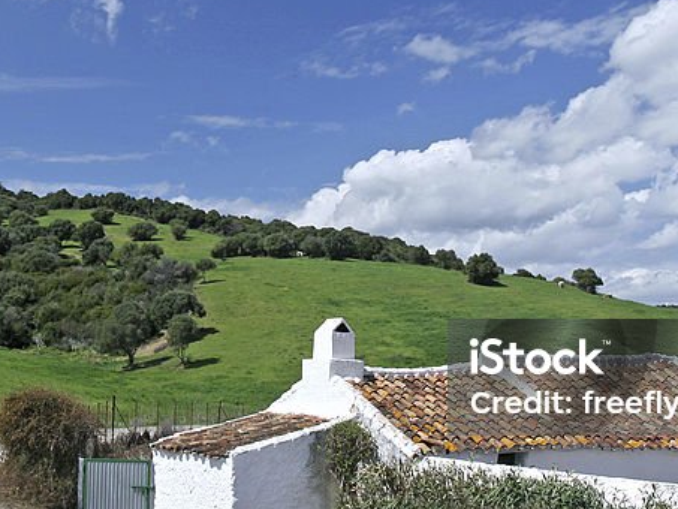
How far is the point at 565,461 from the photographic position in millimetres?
17917

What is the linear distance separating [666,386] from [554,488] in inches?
310

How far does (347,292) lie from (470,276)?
10485 mm

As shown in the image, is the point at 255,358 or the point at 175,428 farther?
the point at 255,358

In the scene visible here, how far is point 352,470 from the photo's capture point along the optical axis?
18.1 metres

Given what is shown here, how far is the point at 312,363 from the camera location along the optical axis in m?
20.6

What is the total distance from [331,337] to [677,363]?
7.70m

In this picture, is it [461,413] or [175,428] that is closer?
[461,413]

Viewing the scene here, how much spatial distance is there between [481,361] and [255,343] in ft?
122

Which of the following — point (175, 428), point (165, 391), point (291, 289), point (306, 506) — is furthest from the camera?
point (291, 289)

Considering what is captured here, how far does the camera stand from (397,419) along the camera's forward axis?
18.5 meters

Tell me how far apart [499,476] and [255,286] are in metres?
53.7

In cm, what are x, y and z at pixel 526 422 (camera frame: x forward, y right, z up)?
(1914, 347, -313)

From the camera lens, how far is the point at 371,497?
17221mm

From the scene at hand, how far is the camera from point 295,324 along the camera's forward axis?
2370 inches

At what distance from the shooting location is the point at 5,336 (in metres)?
66.3

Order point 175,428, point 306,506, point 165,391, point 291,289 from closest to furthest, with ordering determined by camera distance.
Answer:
1. point 306,506
2. point 175,428
3. point 165,391
4. point 291,289

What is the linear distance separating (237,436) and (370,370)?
336 cm

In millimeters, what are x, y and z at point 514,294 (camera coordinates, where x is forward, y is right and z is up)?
(68119, 11644, -2615)

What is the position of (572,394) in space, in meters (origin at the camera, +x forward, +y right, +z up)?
(20.70, 4.69, -2.81)

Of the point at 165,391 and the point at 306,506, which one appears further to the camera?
the point at 165,391

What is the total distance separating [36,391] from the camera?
80.1 ft

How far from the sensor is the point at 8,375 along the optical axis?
51.6 meters
